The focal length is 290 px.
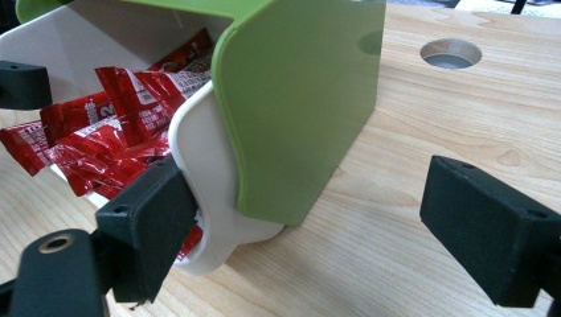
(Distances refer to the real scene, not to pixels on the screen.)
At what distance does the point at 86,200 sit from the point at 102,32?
128 millimetres

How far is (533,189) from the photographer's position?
167 millimetres

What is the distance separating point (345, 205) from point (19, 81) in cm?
18.5

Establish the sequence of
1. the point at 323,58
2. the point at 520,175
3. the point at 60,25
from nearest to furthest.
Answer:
the point at 323,58 < the point at 60,25 < the point at 520,175

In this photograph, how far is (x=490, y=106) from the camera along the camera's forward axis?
21.4cm

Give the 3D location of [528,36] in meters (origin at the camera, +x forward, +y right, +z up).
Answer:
(0.259, 0.225, 0.111)

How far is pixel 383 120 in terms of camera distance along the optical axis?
22.3 centimetres

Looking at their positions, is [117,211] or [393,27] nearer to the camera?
[117,211]

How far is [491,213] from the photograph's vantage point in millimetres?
70

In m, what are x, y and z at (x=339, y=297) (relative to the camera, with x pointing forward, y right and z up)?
(0.148, 0.031, -0.072)

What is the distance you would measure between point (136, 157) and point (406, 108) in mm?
195

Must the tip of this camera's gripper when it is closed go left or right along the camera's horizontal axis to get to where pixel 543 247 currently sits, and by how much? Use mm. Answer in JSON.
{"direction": "right", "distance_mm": 48}

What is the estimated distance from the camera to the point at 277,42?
0.311 ft

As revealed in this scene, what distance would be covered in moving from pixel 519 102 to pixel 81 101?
0.293 metres

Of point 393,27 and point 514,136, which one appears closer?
point 514,136

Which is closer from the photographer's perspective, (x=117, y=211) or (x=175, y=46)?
(x=117, y=211)

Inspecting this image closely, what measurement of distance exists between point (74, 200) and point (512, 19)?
0.427m

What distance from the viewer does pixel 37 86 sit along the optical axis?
0.468 feet

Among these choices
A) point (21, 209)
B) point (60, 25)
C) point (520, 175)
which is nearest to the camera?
point (60, 25)

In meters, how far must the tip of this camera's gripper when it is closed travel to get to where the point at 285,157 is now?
0.018

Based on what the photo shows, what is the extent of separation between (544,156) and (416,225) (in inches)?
3.84

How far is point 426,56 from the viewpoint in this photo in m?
0.284

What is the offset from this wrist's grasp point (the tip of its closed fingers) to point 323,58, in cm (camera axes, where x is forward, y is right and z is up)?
(1.4, 1.0, 5.0)

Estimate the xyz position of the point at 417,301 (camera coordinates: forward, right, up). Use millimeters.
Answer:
(141, 68, -71)

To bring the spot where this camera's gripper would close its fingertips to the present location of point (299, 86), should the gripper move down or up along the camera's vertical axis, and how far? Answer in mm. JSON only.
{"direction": "up", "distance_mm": 36}

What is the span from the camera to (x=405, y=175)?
0.618 feet

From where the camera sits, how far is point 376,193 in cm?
18.3
